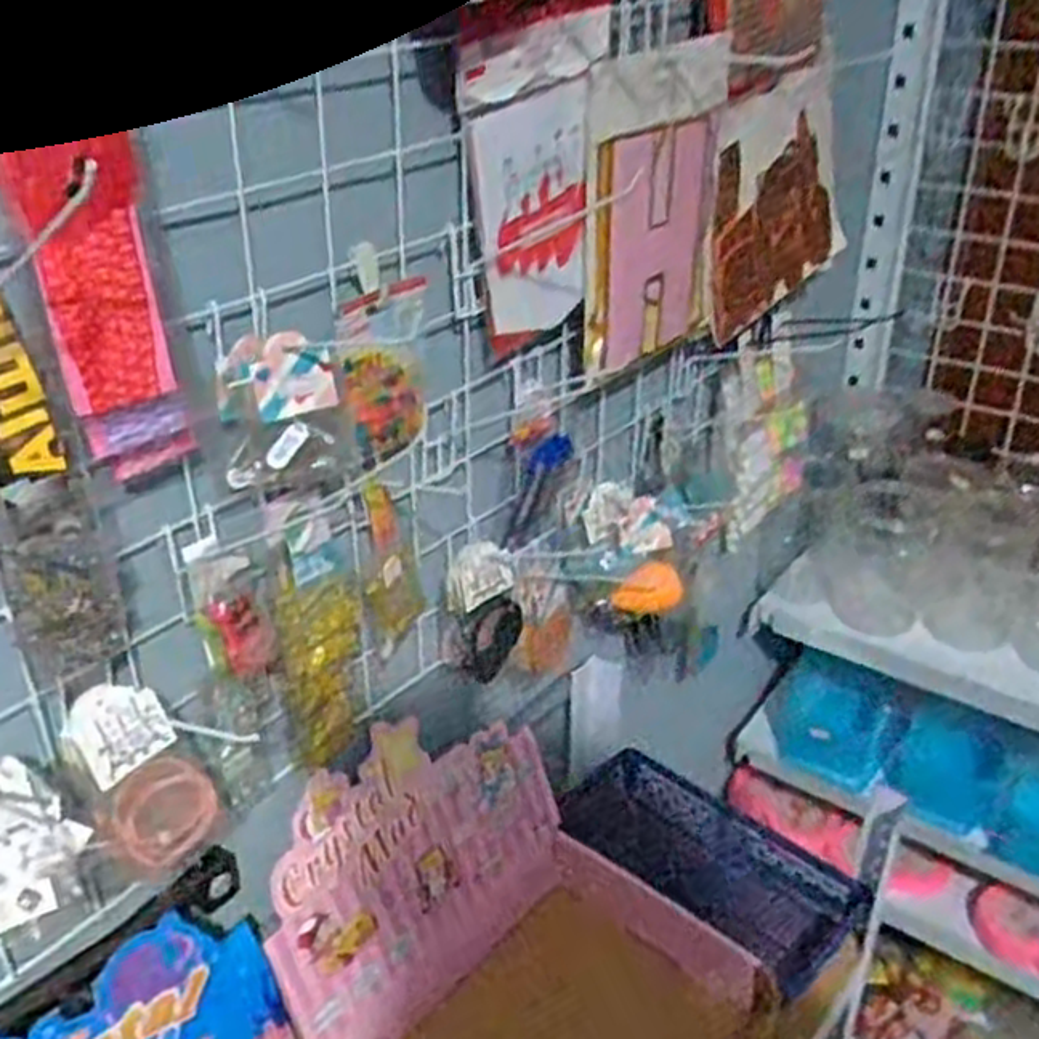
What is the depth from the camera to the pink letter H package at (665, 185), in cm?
78.2
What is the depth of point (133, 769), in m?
0.578
